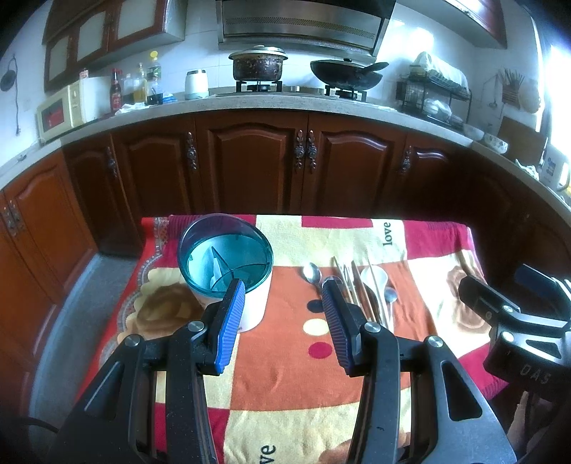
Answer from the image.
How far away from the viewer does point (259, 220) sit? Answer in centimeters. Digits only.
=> 45.0
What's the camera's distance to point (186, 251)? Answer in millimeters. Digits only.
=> 267
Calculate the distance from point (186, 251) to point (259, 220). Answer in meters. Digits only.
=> 0.206
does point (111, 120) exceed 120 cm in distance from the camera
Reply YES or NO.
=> NO
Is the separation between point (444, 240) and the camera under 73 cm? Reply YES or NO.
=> YES
